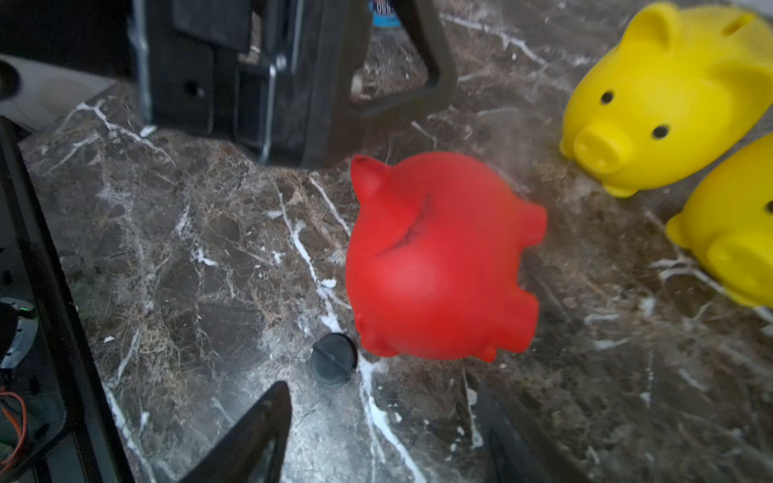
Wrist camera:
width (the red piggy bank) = 8.5 centimeters
